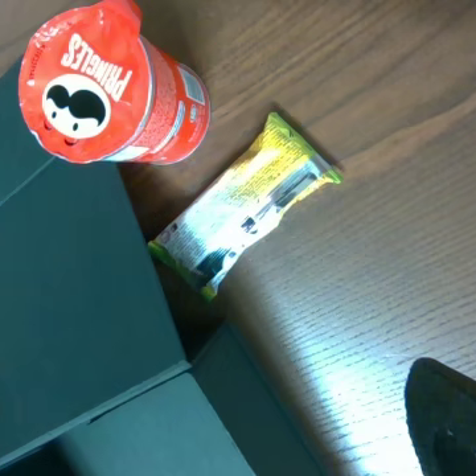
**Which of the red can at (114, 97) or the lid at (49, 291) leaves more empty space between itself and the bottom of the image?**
the red can

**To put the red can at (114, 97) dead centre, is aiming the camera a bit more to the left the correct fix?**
yes

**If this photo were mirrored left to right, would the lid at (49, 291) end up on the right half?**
yes

